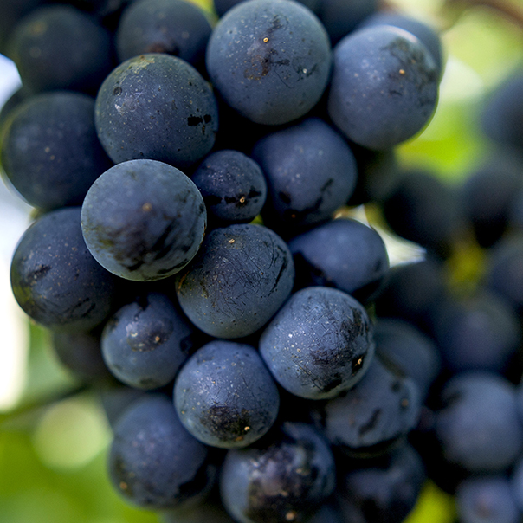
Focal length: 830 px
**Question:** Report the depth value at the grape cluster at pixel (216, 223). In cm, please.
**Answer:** Roughly 10 centimetres from the viewpoint.

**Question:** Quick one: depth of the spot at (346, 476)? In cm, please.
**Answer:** The spot at (346, 476) sits about 11 centimetres away.

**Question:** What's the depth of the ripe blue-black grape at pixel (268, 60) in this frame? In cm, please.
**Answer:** About 10 centimetres from the camera.

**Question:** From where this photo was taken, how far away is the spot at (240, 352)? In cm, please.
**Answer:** Maybe 10 centimetres.

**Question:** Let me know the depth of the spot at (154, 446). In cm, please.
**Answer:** The depth is 10 centimetres.

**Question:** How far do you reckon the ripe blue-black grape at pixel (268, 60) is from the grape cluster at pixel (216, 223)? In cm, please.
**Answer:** 2 centimetres

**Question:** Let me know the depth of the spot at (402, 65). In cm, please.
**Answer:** It's 10 centimetres away.

